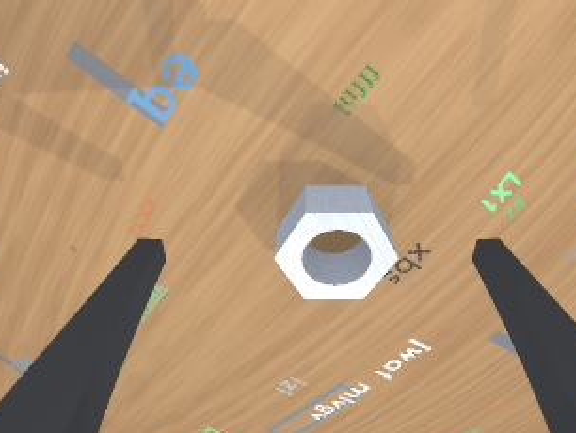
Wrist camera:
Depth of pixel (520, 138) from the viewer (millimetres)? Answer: 116
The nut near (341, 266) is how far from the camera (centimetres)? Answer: 13.4
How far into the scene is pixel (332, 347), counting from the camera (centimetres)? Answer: 16.6
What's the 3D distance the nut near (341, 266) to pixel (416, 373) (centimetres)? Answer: 8.2
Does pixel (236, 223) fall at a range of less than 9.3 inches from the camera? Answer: Yes
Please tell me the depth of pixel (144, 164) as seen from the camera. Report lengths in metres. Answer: 0.127
